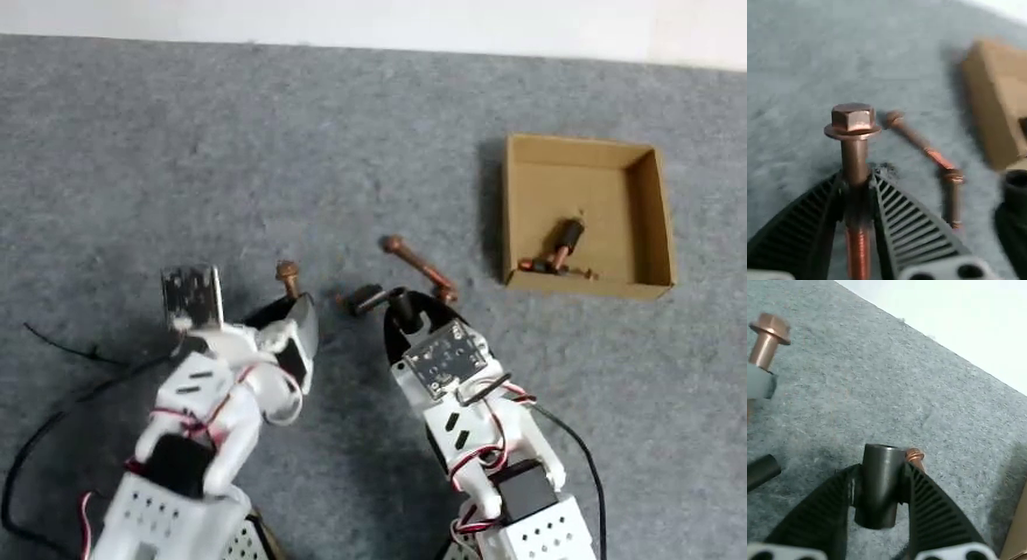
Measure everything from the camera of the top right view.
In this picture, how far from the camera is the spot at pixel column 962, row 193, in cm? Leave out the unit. 27.7
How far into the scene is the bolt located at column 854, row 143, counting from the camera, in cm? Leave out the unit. 10.5
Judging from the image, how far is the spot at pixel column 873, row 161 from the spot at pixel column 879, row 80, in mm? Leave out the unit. 97
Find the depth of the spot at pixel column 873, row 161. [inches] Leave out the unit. 9.9
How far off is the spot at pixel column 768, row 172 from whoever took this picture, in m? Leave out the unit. 0.207
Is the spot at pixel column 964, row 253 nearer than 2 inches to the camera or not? no
